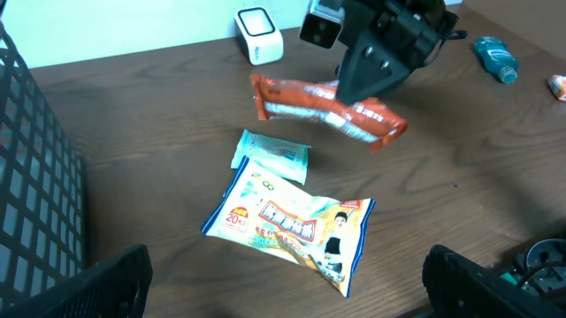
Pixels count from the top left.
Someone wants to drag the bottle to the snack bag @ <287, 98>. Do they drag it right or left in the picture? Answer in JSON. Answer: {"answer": "left"}
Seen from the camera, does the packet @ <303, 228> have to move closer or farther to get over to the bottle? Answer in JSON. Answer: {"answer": "farther"}
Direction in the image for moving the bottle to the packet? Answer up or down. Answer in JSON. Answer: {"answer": "down"}
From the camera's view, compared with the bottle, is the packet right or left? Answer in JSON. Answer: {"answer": "left"}
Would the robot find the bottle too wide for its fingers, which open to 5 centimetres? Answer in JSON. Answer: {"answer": true}
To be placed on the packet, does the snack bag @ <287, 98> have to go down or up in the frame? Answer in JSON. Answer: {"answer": "down"}
